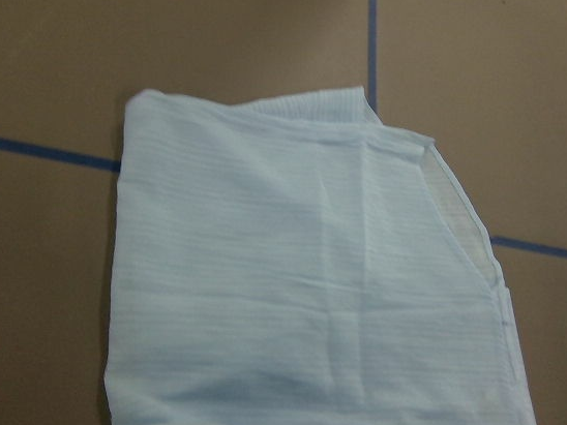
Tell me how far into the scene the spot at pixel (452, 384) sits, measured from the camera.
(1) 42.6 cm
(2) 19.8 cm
(1)
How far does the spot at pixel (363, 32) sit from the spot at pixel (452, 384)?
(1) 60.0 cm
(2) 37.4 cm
(2)
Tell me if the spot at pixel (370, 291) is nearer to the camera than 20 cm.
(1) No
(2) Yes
(1)
